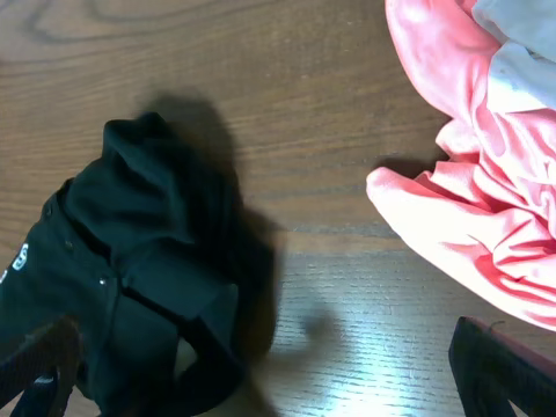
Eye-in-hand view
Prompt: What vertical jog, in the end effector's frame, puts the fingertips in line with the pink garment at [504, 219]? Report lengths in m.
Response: down by 0.020 meters

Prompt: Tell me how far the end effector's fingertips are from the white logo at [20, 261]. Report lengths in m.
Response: 0.307 meters

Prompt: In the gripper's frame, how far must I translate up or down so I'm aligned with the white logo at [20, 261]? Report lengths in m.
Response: down by 0.104 meters

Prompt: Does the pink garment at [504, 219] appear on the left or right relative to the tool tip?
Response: right

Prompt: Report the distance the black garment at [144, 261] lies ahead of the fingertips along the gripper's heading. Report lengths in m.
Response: 0.154 meters

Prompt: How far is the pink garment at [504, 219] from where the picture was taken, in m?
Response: 0.205 meters

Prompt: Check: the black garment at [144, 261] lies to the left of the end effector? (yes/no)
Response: yes

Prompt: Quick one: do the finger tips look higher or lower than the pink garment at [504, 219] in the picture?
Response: lower

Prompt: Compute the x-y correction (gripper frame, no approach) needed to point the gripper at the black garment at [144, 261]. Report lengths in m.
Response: left by 0.087 meters, then down by 0.075 meters

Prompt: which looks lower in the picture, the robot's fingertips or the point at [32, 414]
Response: the point at [32, 414]

